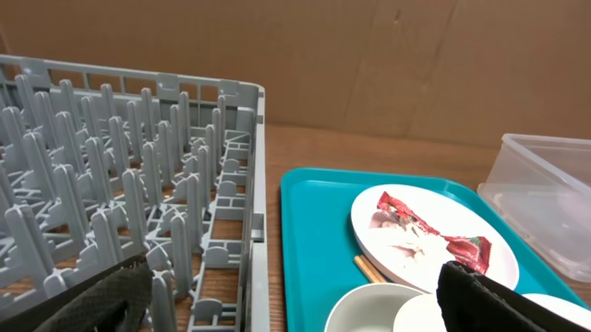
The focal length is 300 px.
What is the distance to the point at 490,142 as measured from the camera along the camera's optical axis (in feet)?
2.208

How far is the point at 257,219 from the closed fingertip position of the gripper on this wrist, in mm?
125

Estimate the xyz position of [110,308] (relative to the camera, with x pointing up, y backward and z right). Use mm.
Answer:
(-36, -75, -47)

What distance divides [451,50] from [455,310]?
1.928ft

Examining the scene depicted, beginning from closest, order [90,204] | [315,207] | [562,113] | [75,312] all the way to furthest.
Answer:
[75,312], [90,204], [315,207], [562,113]

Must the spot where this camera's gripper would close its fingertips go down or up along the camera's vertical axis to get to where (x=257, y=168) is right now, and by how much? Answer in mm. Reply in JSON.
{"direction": "up", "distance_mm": 33}

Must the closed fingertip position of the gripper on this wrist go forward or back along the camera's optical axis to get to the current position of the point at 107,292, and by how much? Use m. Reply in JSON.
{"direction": "back", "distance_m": 0.022}

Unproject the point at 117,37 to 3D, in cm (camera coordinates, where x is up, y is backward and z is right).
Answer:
(22.3, -50.9, -30.7)

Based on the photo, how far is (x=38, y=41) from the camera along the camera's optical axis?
506 millimetres

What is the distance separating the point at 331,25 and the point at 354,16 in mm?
40

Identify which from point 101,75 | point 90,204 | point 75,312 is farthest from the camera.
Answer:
point 101,75

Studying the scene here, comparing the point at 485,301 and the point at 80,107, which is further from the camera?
the point at 80,107

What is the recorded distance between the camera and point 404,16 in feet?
1.697

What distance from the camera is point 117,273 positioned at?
0.257ft

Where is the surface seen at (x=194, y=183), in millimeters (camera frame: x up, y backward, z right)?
(-15, -257, -88)

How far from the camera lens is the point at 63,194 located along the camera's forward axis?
25.0cm

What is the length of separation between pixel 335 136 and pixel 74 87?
17.94 inches

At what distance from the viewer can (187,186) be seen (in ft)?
0.844

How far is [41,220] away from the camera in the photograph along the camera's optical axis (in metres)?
0.291

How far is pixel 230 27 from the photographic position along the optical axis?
510 millimetres

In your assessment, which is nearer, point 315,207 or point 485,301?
point 485,301

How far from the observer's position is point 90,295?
0.223 feet

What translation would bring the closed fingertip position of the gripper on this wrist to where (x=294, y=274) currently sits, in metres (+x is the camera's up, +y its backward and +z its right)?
(-0.071, -0.196, -0.002)

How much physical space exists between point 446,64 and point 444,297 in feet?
1.918

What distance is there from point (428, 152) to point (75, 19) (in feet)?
2.224

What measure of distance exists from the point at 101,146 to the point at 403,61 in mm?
506
